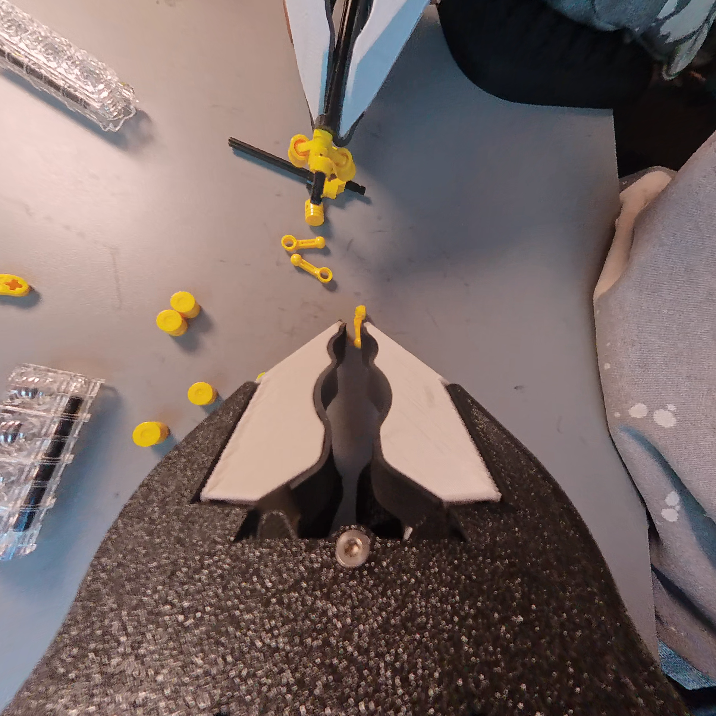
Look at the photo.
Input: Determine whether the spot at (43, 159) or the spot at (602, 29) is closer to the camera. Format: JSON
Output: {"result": "spot at (43, 159)"}
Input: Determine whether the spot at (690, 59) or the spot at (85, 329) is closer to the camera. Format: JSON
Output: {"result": "spot at (85, 329)"}
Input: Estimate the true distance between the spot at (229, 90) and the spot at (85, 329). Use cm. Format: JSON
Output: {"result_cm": 14.8}
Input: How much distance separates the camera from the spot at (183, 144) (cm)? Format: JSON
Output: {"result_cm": 15.5}
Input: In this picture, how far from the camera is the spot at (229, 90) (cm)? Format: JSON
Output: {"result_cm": 16.6}
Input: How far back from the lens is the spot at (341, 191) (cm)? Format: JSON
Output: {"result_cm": 17.0}
